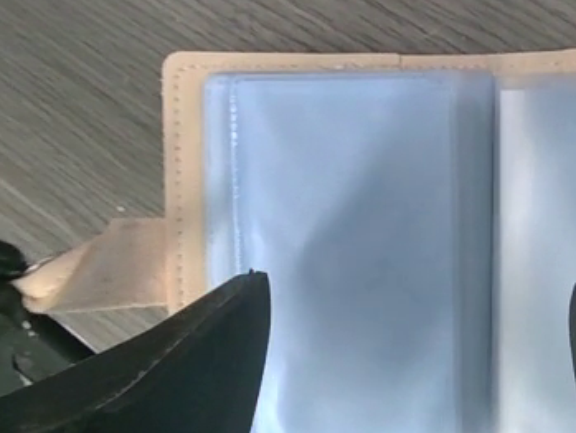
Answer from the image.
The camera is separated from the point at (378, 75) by 16.9cm.
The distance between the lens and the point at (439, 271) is 16.8cm.
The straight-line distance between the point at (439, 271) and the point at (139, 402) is 9.4cm.
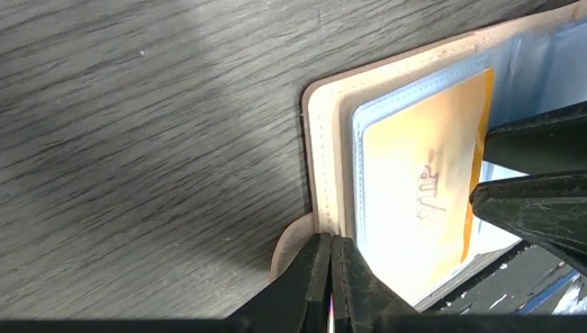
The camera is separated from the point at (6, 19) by 8.6cm.
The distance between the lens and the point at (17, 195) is 10.0cm.
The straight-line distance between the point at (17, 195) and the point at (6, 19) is 3.4cm.
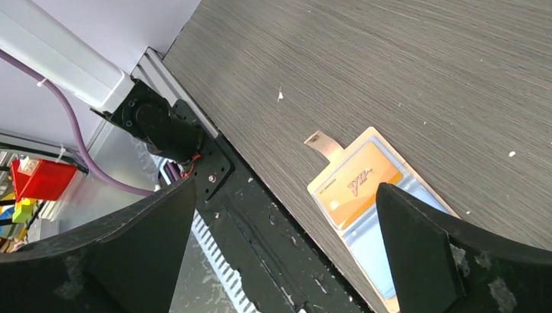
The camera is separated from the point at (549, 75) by 27.1cm.
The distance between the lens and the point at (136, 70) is 72.3cm.
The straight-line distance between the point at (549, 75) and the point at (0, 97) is 81.4cm.
